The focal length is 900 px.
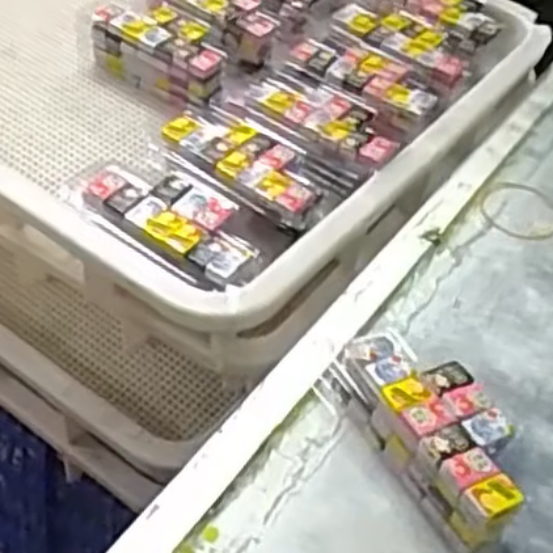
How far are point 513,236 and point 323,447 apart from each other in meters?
0.235

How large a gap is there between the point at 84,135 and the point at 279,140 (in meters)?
0.153

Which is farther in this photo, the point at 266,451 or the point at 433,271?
the point at 433,271

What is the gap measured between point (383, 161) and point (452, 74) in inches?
5.69

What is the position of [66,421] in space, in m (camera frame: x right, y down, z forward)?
(-0.161, 0.111, 0.684)

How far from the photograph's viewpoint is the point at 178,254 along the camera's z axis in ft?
1.858

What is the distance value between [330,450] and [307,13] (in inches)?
17.26

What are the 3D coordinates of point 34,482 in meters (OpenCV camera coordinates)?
(-0.225, 0.192, 0.833)

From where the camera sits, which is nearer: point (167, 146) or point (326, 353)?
point (326, 353)

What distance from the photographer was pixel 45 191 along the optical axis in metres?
0.591

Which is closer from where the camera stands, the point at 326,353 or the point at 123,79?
the point at 326,353

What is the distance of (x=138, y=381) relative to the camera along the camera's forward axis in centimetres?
69.9

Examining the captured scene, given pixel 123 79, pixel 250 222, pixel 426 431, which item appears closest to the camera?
pixel 426 431

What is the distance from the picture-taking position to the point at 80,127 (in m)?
0.700

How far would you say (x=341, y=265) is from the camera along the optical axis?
0.658 metres

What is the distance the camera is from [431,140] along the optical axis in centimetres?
68.8

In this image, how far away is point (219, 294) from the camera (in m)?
0.541

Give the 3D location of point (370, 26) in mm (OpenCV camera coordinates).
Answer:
(81, -217, 782)

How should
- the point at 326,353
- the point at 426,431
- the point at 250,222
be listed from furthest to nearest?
the point at 250,222
the point at 326,353
the point at 426,431

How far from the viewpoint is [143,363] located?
693mm

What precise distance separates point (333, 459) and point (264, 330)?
0.418 feet

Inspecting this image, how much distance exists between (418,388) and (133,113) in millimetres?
346

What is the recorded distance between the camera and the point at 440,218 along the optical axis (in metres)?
0.655
